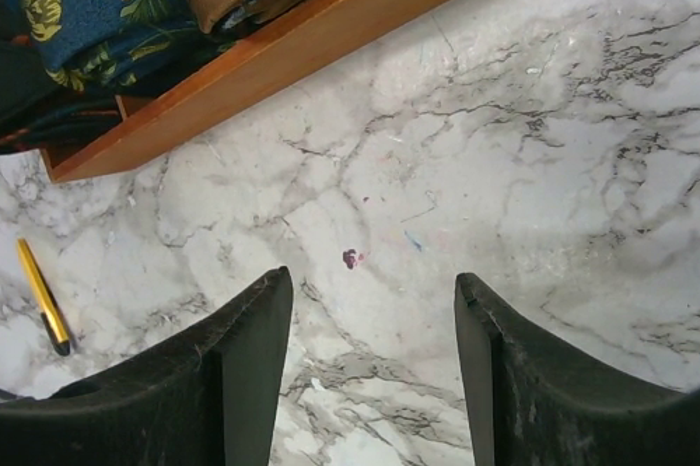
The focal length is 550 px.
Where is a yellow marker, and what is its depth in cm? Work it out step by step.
Location: (53, 321)
Edge pixels: (21, 238), (66, 354)
Size in pixels = √((66 - 21)² + (354 - 238)²) = 124 px
Real size ≈ 10.3 cm
Depth = focal length · real size / size in pixels = 550 · 10.3 / 124 = 45.7 cm
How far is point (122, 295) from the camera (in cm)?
37.3
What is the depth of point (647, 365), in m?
0.184
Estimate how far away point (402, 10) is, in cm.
19.0
